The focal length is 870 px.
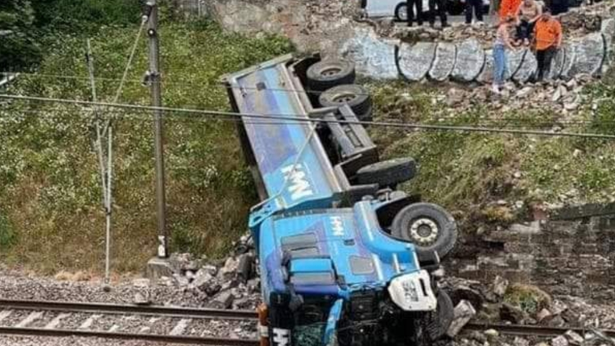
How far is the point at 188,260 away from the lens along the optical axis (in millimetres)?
14284

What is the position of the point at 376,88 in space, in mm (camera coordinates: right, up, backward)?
(1423, 1740, -17790)

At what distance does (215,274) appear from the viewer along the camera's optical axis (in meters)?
13.8

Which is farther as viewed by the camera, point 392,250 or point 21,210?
point 21,210

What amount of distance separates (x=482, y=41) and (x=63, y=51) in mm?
9446

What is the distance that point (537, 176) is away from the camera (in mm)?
14018

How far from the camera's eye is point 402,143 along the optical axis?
51.4 feet

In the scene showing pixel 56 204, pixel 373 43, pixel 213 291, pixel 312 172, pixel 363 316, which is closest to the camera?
pixel 363 316

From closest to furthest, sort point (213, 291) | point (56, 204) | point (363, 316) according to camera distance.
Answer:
1. point (363, 316)
2. point (213, 291)
3. point (56, 204)

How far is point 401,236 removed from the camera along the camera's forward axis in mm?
9566

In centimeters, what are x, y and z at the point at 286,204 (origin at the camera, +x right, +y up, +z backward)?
(-26, -39, -1048)

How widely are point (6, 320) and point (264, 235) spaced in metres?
4.30

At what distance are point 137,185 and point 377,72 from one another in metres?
5.77

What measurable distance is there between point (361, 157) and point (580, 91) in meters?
6.91

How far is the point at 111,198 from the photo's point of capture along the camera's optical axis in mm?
15346

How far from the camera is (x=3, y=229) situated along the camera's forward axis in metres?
15.0

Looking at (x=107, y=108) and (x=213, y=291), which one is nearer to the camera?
(x=213, y=291)

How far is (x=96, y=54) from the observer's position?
19.6 metres

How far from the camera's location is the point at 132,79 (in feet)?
60.2

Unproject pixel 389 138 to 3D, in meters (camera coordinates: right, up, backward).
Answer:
(1.52, 0.63, -15.99)

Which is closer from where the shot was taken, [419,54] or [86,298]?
[86,298]

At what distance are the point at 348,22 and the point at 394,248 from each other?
33.6 ft

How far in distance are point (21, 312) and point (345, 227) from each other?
17.6 ft
